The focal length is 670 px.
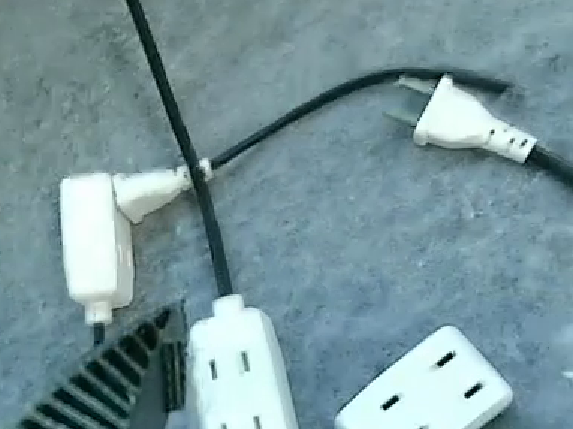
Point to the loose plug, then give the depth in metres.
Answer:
(469, 121), 0.271 metres

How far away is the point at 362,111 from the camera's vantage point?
29.4 centimetres

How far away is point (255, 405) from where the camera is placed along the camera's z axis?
24.0 cm

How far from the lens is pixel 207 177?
0.970 ft

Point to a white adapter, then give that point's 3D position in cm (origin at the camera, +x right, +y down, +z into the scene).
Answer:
[96, 244], at (-7.7, 1.2, 26.8)

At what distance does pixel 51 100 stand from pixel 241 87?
0.10m

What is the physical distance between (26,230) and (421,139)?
0.18 metres

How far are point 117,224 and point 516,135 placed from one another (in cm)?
15.8

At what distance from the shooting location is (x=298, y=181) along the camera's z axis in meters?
0.29

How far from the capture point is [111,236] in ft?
0.88

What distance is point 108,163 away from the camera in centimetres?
31.7

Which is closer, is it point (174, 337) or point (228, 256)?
point (174, 337)

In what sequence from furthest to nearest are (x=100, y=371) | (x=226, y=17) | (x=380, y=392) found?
1. (x=226, y=17)
2. (x=380, y=392)
3. (x=100, y=371)

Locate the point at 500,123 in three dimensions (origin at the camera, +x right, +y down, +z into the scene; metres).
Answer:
(0.080, -0.034, 0.266)

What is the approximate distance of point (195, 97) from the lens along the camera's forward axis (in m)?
0.32

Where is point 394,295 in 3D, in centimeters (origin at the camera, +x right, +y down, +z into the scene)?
(4.0, 3.0, 26.1)

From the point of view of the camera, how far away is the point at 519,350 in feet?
0.80

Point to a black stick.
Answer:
(177, 132)

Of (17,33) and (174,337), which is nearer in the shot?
(174,337)

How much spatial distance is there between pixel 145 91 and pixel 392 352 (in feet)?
0.56
